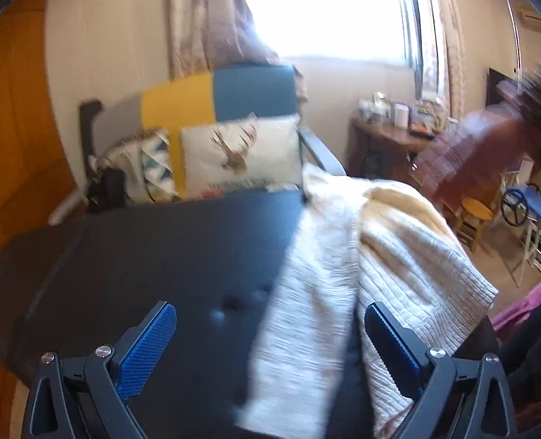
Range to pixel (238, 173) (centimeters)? 87.3
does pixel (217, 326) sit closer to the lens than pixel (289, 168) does yes
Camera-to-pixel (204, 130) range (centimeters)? 81.4
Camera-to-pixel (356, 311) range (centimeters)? 26.3
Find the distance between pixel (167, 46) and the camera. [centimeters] 89.5
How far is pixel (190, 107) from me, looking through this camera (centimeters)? 87.1
